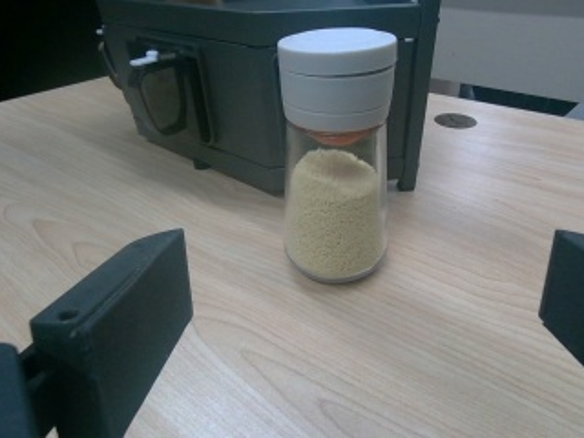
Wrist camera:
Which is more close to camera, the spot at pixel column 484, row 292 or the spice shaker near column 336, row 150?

The spice shaker near column 336, row 150.

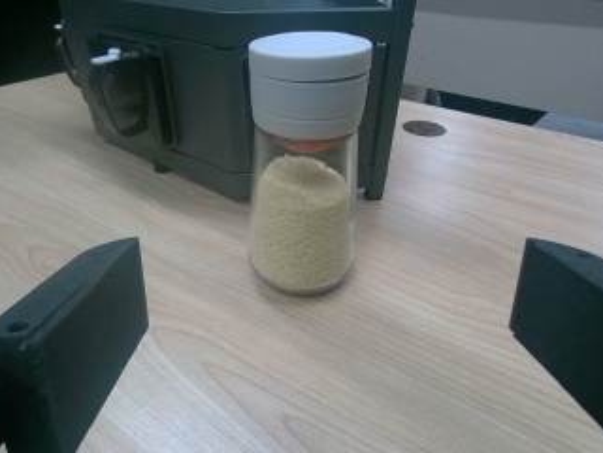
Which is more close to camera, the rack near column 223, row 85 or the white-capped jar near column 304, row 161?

The white-capped jar.

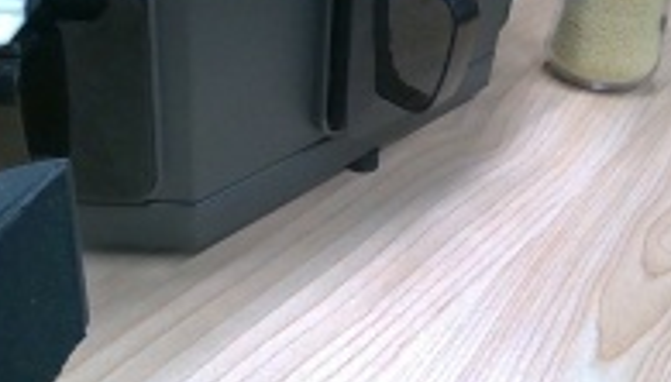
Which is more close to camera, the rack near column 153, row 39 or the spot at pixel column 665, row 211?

The rack near column 153, row 39.

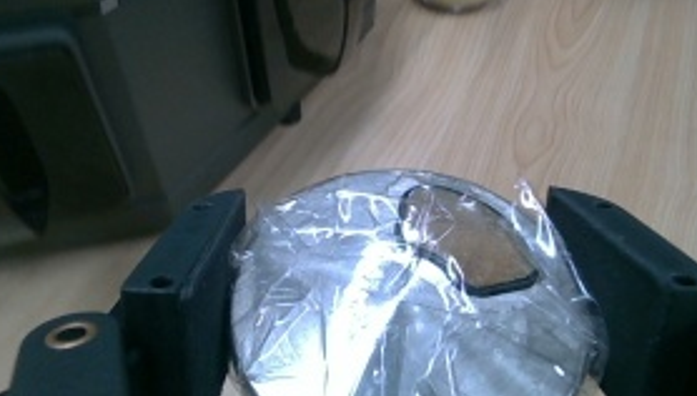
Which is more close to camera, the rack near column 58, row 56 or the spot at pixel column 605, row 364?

The spot at pixel column 605, row 364.

